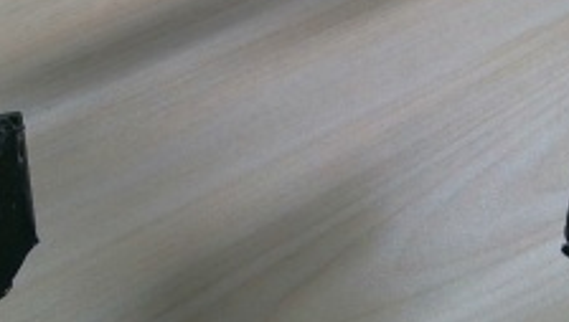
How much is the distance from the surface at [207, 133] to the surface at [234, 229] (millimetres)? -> 25 mm
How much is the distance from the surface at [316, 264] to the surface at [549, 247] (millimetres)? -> 62 mm
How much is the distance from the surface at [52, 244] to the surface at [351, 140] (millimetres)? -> 80 mm
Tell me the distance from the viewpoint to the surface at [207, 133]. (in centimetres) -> 14.1 cm
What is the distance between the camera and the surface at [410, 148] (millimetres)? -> 149 mm
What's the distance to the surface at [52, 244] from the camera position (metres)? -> 0.133 m
